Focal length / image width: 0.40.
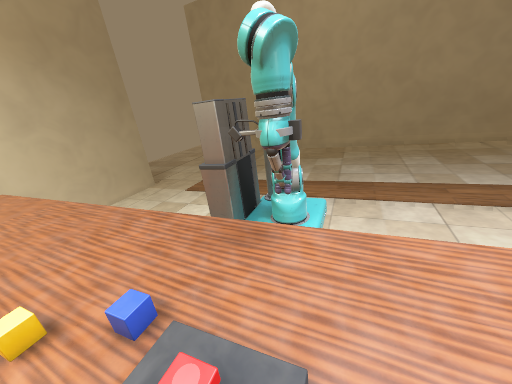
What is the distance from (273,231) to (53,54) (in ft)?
11.592

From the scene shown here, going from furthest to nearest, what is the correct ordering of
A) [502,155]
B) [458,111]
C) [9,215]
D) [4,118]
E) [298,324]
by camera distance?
[458,111], [502,155], [4,118], [9,215], [298,324]

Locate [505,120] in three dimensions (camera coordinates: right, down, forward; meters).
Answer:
(4.288, -1.229, 3.733)

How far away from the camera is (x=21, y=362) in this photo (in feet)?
0.981

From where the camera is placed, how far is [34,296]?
41.7 cm

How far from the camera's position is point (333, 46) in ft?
13.992

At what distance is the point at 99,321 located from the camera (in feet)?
1.136

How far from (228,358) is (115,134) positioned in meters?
3.746

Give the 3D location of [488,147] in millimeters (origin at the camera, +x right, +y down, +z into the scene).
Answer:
(3830, -733, 3578)

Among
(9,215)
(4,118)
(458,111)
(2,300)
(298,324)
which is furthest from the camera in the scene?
(458,111)

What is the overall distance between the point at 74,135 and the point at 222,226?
3.181 meters

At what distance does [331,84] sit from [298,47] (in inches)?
40.31

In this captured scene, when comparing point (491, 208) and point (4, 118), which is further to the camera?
point (4, 118)

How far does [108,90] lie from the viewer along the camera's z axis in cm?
308.8

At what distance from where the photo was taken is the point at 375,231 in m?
1.826

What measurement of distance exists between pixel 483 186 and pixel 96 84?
15.834 feet

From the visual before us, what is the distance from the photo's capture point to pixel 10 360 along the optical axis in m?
0.300

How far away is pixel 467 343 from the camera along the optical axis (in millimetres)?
255

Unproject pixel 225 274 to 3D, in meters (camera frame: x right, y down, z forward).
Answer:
(-0.058, 0.156, 0.410)

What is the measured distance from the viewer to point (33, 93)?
7.782ft

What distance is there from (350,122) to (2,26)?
518.2cm

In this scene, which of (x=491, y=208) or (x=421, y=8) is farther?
(x=421, y=8)
